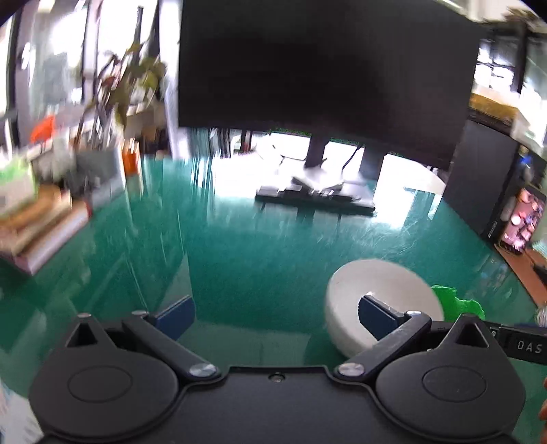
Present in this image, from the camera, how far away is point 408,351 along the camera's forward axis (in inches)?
2.86

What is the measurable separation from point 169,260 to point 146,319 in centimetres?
21.2

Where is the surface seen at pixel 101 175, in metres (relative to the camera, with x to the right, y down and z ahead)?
(-0.324, -0.112, 0.376)

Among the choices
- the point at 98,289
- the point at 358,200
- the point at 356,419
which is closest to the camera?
the point at 356,419

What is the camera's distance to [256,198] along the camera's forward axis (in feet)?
1.44

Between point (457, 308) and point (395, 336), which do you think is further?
point (457, 308)

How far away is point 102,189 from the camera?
36.7 cm

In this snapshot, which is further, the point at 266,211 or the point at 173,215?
the point at 266,211

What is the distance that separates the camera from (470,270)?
1.089ft

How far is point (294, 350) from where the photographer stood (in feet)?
0.69

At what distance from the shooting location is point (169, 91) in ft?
5.17

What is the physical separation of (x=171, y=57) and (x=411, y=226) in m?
2.00

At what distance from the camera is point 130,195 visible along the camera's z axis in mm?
410

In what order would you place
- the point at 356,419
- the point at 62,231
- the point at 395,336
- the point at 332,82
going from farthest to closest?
1. the point at 332,82
2. the point at 62,231
3. the point at 395,336
4. the point at 356,419

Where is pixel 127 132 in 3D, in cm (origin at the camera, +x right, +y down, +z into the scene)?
(-109.6, -75.6, 150.5)

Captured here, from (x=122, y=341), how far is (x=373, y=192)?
53.9cm

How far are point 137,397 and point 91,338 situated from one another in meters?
0.04

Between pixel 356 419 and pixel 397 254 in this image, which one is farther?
pixel 397 254

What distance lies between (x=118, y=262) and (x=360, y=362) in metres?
0.31

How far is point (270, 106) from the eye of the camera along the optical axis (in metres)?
0.39

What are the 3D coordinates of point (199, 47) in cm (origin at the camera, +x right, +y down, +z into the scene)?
(-13.0, -31.1, 32.0)

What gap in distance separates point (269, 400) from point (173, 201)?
407 millimetres

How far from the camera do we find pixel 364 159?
0.71 metres
